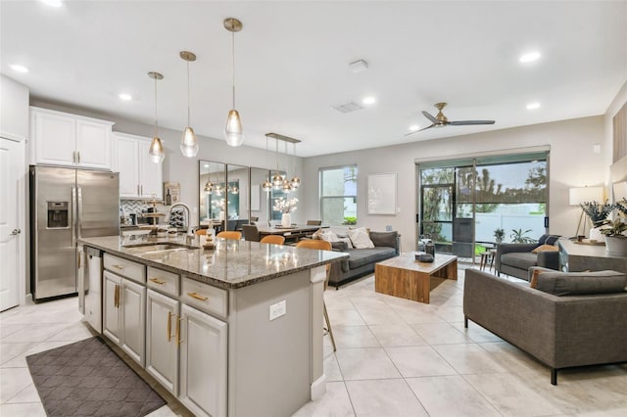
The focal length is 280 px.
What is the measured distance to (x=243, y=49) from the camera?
9.07 feet

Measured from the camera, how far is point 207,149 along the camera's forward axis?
6266mm

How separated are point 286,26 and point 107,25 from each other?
155cm

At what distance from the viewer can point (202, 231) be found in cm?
410

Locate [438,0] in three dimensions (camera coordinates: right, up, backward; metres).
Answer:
(0.95, 1.58, -2.13)

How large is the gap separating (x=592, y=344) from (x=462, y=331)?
3.45ft

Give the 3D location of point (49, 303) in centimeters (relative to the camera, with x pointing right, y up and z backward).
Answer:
(-349, -126, -371)

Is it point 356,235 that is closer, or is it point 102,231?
point 102,231

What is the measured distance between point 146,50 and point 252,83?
1163 millimetres

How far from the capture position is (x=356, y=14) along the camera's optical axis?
2.28 metres

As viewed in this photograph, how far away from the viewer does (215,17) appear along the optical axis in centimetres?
230

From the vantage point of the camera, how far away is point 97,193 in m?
4.17

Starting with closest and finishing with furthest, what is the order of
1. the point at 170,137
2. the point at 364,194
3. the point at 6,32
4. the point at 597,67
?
the point at 6,32
the point at 597,67
the point at 170,137
the point at 364,194

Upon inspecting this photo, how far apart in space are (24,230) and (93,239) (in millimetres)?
1562

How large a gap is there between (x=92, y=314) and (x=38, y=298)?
5.72 feet

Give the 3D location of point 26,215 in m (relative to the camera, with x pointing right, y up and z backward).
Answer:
(-3.82, -0.10, -3.74)

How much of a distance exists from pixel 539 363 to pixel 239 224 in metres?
5.89

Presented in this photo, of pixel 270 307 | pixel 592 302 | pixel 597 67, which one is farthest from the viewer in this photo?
pixel 597 67

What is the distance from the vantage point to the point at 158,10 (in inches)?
87.7

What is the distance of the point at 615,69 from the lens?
3197 mm

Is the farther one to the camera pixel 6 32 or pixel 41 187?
pixel 41 187

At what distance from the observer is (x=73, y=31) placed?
98.3 inches

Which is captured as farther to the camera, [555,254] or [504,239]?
[504,239]
